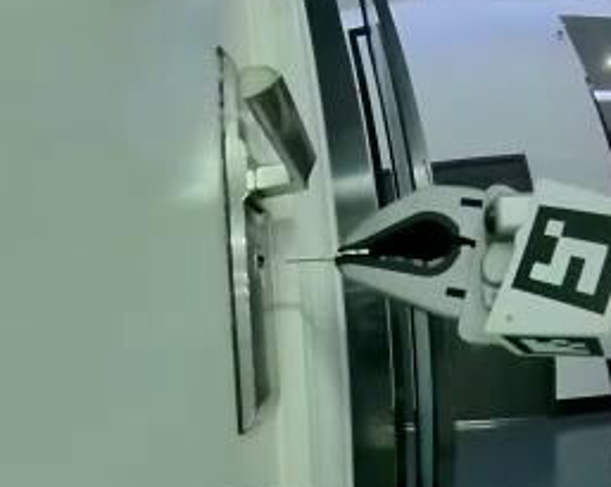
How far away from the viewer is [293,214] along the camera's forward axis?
1.204 feet

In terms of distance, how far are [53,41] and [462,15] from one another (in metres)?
4.599

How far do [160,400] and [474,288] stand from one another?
0.201 meters

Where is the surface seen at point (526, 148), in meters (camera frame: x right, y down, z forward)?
(2.063, -0.937, 3.190)

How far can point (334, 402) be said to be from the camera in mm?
362

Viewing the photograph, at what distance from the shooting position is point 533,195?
7.90 inches

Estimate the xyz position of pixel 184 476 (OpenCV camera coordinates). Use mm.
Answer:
(-65, 127, 162)

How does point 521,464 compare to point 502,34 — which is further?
point 502,34

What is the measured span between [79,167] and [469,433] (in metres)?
3.180

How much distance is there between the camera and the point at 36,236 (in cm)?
10.9

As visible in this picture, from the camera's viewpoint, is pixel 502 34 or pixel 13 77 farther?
pixel 502 34

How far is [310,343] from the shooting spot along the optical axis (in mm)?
339

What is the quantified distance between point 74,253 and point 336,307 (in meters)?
0.315

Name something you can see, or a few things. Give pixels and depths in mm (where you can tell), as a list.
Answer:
- plate (238, 274): 267 mm
- key (312, 260)

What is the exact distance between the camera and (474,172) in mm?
3228

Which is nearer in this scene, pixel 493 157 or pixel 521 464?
pixel 521 464

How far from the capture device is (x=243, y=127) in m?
0.316

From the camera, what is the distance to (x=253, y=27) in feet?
1.377
